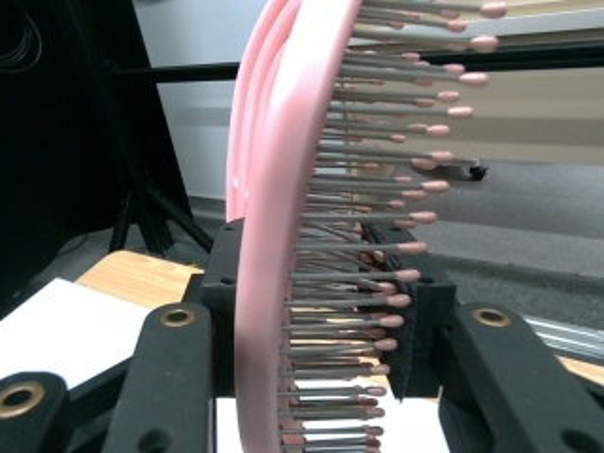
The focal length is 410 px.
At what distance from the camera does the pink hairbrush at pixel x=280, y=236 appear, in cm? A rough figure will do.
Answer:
around 6 cm
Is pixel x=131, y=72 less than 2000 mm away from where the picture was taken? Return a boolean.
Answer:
true
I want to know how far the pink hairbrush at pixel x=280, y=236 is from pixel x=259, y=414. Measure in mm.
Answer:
around 34 mm
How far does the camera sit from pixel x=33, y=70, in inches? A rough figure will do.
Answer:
around 47 in
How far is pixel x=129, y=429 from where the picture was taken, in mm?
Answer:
around 48 mm
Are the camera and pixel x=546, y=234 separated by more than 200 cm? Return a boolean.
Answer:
false
